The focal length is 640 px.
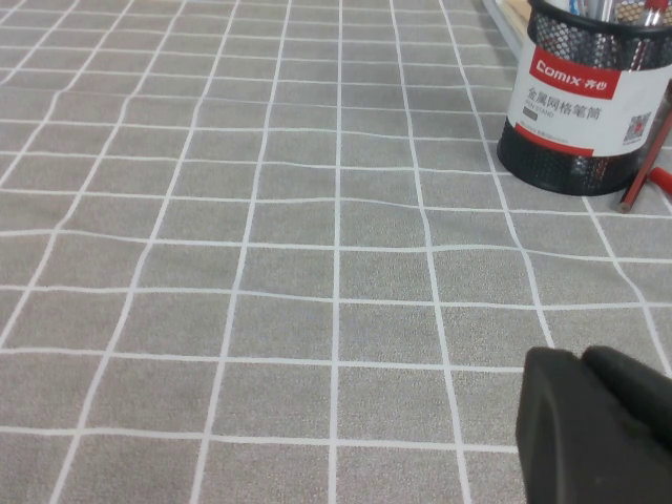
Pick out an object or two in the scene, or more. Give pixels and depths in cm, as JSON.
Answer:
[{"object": "holder", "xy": [583, 99], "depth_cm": 32.4}]

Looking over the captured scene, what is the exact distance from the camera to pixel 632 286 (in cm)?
30.0

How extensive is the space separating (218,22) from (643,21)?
1.261 feet

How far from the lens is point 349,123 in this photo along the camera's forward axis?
0.43 m

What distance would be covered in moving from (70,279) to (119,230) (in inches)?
1.63

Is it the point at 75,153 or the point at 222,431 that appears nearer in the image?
the point at 222,431

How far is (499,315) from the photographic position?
0.945 ft

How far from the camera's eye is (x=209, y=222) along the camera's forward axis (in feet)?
1.16

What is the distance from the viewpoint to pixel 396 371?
10.47 inches

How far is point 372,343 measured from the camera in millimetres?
278

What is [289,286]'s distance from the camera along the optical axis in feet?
1.01

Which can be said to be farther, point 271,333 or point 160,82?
point 160,82

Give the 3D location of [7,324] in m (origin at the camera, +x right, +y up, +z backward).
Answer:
(-0.152, -0.031, -0.296)

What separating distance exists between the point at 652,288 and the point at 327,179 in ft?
0.60

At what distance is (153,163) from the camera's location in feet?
1.31

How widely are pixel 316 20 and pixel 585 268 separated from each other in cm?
36.7

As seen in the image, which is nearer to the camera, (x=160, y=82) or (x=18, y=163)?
(x=18, y=163)

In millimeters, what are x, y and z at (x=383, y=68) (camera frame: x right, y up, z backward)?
(35, 147, -496)
